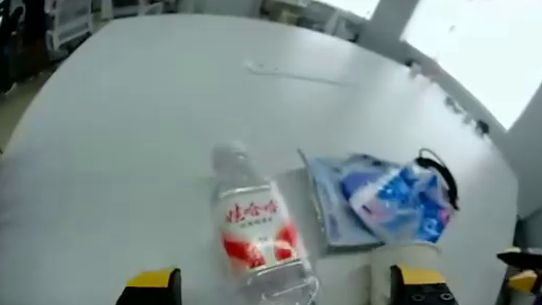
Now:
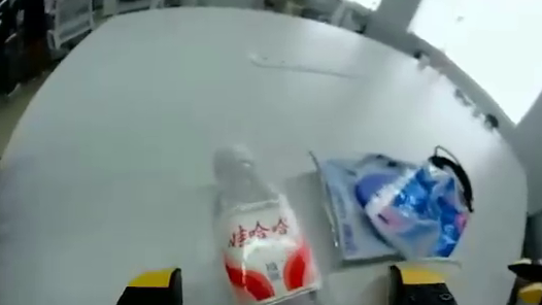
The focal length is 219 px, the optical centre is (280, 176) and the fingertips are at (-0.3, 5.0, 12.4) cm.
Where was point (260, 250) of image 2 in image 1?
[253, 226]
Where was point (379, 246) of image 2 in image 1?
[364, 236]
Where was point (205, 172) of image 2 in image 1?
[202, 167]
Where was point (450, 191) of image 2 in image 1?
[433, 187]
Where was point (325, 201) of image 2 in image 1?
[312, 193]
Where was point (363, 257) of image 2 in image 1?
[347, 243]
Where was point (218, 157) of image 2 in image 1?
[217, 151]
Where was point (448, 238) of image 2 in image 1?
[432, 231]
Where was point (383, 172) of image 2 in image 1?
[368, 170]
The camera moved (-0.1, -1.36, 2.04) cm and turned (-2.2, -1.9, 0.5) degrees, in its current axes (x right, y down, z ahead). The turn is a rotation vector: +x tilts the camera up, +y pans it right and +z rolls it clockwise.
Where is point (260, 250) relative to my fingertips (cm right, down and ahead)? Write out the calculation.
Same point in image 1: (253, 226)
Lens distortion: small
With the camera's turn undone = (253, 226) rotated by (2.2, 1.9, -0.5) degrees = (261, 217)
Parallax in y = 217 - 250 = -33 px
Pixels from centre = 217 - 176 = 41 px
Depth = (focal length * move down - pixels from centre * move ahead) / parallax = (219 * (-1.36) - 41 * 2.04) / (-33) = (-297.84 - 83.64) / (-33) = -381.48 / (-33) = 11.6 cm
Right of the camera ~ -1.1 cm
Down from the camera ~ 4.1 cm
Offset = (right, down, depth) - fingertips = (-1.1, 4.1, 11.6) - (-0.3, 5.0, 12.4) = (-0.8, -0.9, -0.8) cm
Between the fingers? yes
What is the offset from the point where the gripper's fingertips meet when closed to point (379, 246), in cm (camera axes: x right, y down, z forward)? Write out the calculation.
Same point in image 1: (364, 236)
Lens distortion: too large to triangulate
Depth by eye ~ 17.6 cm
Right of the camera ~ 8.9 cm
Down from the camera ~ 6.3 cm
Offset = (right, down, depth) - fingertips = (8.9, 6.3, 17.6) - (-0.3, 5.0, 12.4) = (9.2, 1.3, 5.2) cm
Between the fingers? no
